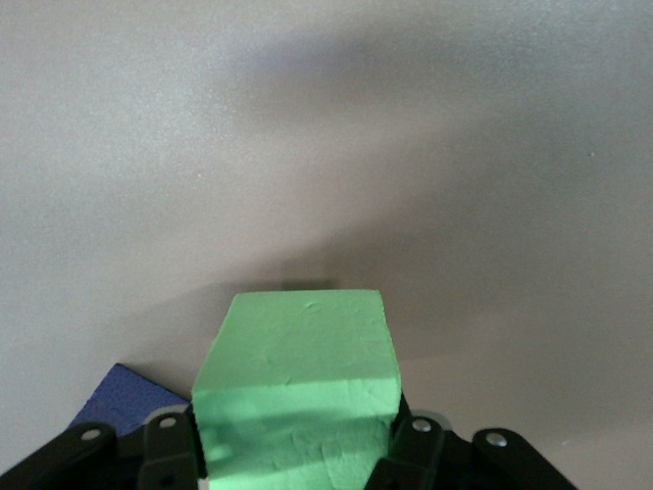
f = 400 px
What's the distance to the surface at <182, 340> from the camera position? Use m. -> 0.21 meters from the camera.
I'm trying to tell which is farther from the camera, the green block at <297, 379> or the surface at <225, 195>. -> My answer is the surface at <225, 195>.
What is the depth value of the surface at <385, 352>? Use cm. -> 12 centimeters or so.
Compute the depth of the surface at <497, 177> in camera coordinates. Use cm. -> 18 centimeters.
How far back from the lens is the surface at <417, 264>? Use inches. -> Estimated at 8 inches.
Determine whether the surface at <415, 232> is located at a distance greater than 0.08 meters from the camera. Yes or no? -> yes
